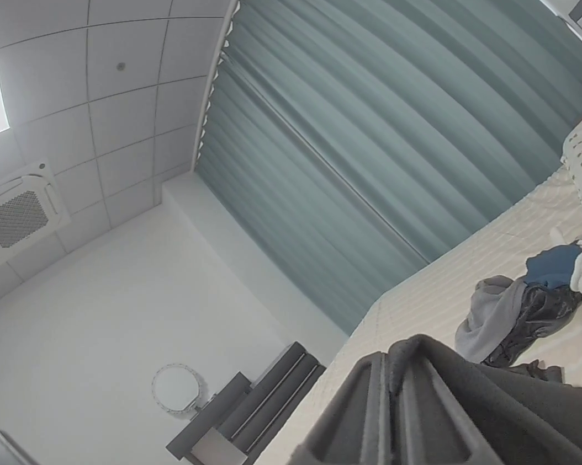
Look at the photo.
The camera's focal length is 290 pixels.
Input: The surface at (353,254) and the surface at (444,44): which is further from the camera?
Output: The surface at (353,254).
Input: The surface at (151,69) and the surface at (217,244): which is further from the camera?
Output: The surface at (217,244).
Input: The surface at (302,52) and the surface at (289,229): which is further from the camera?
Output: The surface at (289,229).
